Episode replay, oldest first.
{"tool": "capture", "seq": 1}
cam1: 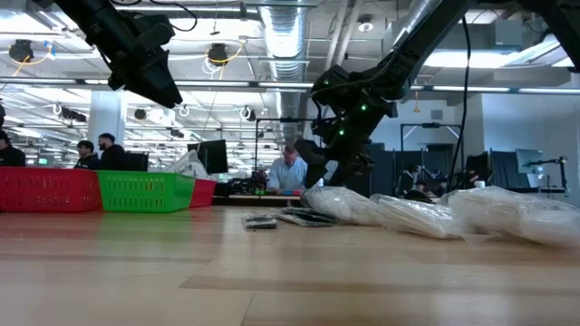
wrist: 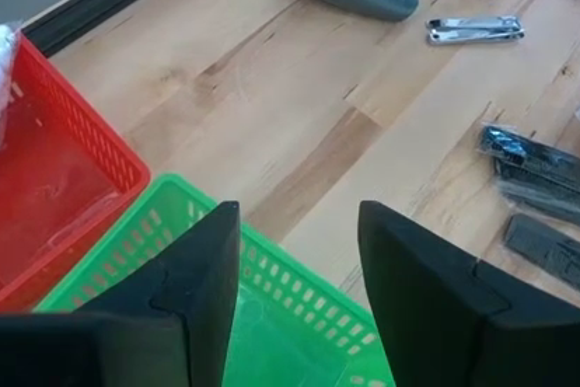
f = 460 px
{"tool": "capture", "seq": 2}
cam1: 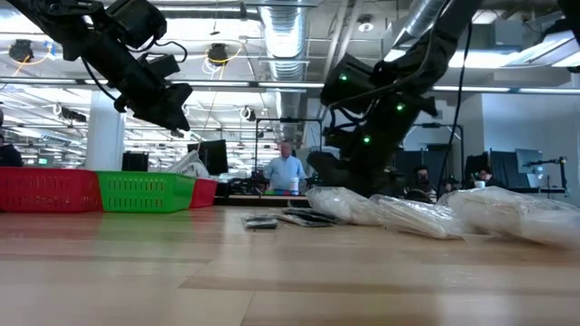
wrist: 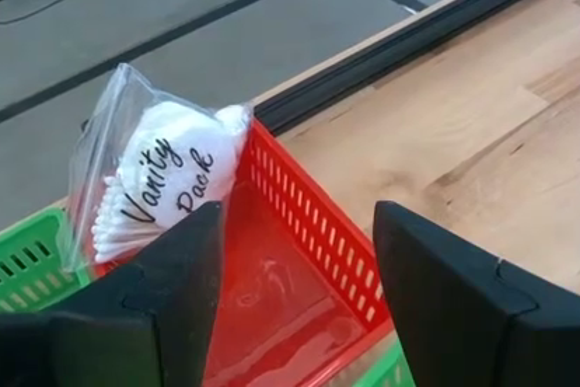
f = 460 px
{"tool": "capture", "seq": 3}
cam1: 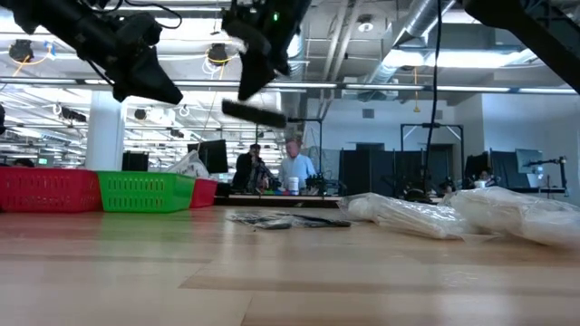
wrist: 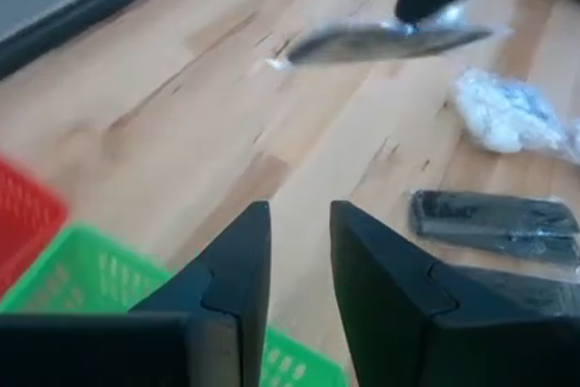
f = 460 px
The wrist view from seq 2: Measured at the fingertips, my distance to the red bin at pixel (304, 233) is 15.0cm.
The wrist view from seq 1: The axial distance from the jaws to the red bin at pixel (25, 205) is 15.7cm.
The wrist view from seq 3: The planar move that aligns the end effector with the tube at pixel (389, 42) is 3.6cm right and 3.1cm up.
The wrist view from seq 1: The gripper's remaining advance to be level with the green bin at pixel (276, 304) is 11.1cm.
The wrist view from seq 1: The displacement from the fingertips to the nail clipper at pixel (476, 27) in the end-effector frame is 16.2cm right, 1.5cm up and 28.5cm forward.
